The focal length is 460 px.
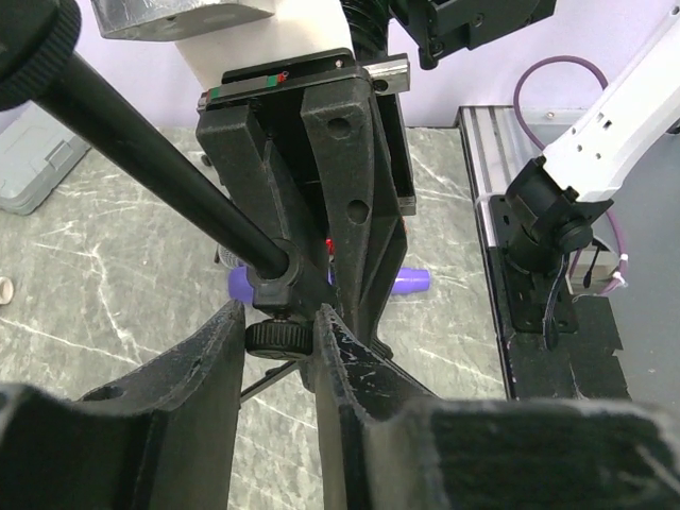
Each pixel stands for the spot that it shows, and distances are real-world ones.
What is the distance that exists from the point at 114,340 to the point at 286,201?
1.443ft

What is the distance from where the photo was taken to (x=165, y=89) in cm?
72.2

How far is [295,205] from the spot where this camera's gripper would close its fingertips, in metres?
0.054

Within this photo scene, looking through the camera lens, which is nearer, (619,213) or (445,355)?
(445,355)

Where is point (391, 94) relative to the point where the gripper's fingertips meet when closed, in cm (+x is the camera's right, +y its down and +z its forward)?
(3.8, -7.7, 2.0)

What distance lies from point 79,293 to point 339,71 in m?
0.531

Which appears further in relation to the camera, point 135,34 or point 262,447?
point 262,447

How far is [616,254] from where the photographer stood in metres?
0.593

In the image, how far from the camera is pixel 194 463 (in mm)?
77

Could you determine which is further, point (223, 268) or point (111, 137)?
point (223, 268)

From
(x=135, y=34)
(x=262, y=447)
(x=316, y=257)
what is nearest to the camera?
(x=135, y=34)

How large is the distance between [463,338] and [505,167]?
282 mm

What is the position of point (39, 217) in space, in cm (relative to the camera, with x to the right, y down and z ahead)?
(-43.4, -5.5, 62.3)

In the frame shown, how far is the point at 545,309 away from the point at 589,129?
0.205 meters

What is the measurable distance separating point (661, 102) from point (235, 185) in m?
0.368

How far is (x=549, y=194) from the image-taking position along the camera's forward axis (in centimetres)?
46.4

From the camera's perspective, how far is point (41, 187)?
0.623 m

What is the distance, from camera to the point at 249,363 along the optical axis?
506 mm

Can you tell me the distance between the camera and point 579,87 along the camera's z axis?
2.371 feet

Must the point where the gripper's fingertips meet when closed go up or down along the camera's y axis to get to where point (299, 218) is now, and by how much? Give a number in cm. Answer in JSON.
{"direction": "up", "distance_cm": 3.3}

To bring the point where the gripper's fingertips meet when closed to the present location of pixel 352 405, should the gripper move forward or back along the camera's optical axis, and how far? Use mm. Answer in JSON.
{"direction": "back", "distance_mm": 79}

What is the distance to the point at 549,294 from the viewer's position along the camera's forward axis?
53.8 centimetres

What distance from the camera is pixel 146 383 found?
7.9 centimetres

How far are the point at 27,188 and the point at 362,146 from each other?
0.632 m

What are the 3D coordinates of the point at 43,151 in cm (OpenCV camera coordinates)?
(-43.4, -15.2, 63.2)

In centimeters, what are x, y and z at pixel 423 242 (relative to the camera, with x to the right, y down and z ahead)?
(10.6, -1.6, 60.7)

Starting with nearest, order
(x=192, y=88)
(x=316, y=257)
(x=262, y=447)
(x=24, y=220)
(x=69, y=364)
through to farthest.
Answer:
(x=316, y=257)
(x=262, y=447)
(x=69, y=364)
(x=24, y=220)
(x=192, y=88)
